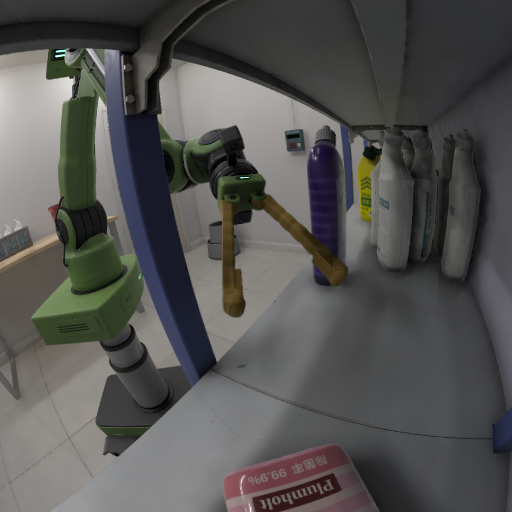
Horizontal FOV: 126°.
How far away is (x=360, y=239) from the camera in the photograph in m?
0.527

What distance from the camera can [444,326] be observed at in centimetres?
22.1

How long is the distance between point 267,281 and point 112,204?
1.842m

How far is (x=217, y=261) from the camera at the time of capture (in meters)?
2.748

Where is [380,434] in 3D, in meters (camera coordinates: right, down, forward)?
(0.103, 0.147, 0.133)

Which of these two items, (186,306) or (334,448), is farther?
(186,306)

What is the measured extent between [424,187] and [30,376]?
247.9 centimetres

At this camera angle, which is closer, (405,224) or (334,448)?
(334,448)

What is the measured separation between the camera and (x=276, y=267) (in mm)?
2395

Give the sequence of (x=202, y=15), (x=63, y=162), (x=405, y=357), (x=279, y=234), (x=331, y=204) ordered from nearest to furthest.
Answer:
(x=202, y=15) < (x=405, y=357) < (x=331, y=204) < (x=63, y=162) < (x=279, y=234)

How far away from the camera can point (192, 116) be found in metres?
2.652

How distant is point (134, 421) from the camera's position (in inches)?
27.07

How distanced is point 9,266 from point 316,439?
1752mm

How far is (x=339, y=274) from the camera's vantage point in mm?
220

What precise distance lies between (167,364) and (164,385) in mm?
540

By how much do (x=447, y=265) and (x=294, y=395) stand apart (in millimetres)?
327

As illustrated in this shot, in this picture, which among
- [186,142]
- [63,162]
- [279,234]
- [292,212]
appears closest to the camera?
[186,142]

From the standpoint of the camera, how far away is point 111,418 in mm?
683

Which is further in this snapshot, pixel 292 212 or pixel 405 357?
pixel 292 212

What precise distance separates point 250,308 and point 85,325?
4.622ft

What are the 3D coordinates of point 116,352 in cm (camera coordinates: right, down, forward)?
(-46.5, 32.2, 63.4)

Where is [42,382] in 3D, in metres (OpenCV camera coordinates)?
(-1.602, 0.949, 1.029)

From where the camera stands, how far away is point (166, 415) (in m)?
0.178
